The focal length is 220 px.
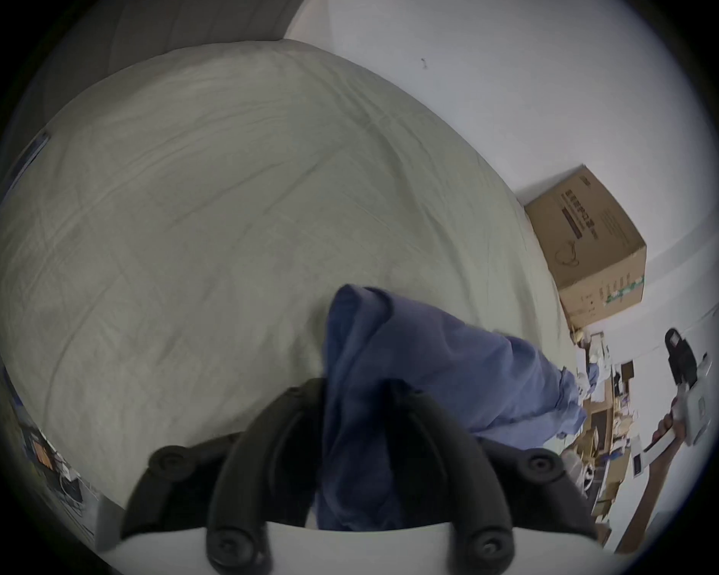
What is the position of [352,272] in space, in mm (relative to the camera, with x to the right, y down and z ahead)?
(-5, -10, 152)

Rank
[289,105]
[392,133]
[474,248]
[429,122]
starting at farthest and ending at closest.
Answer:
1. [429,122]
2. [392,133]
3. [474,248]
4. [289,105]

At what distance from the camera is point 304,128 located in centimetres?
19.5

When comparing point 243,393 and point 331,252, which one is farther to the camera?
point 331,252

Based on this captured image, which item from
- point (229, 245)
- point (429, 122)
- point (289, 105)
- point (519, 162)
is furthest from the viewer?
point (519, 162)

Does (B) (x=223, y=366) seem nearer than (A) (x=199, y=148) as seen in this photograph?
Yes

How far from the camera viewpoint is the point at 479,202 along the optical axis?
1.291 ft

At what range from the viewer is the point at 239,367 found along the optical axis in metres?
0.094

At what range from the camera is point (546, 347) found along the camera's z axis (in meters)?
0.341

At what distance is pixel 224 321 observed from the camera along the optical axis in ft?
0.322

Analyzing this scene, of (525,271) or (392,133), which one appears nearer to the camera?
(392,133)

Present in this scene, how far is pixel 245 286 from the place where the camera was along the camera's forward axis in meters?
0.111

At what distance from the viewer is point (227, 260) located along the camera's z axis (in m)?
0.110

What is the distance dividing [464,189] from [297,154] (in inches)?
13.18

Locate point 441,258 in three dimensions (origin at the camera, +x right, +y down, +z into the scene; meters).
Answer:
(0.086, -0.030, 0.218)

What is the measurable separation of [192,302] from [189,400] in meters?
0.050

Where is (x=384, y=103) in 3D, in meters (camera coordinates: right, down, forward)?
(0.059, -0.435, 0.389)

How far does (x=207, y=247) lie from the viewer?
0.106 meters

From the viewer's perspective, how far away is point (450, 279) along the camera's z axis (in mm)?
212

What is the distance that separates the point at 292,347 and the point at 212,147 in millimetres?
175

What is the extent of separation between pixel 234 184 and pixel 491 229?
41.6 cm

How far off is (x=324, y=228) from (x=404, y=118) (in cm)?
44.9
